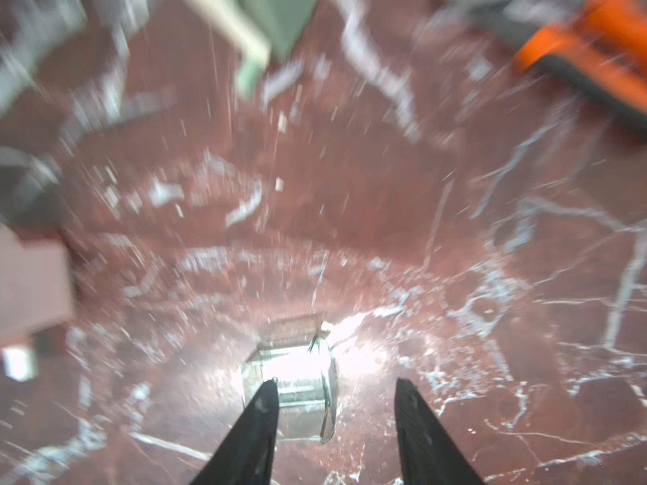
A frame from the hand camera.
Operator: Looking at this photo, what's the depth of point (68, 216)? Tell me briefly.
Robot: Around 213 millimetres.
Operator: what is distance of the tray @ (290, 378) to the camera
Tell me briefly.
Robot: 204 millimetres from the camera.
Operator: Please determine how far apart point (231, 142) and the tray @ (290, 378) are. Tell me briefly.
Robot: Around 166 millimetres.
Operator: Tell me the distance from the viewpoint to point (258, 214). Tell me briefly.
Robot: 199 millimetres, roughly.
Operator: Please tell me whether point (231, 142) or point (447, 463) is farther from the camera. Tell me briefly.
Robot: Probably point (231, 142).
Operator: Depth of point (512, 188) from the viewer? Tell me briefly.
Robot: Approximately 181 millimetres.
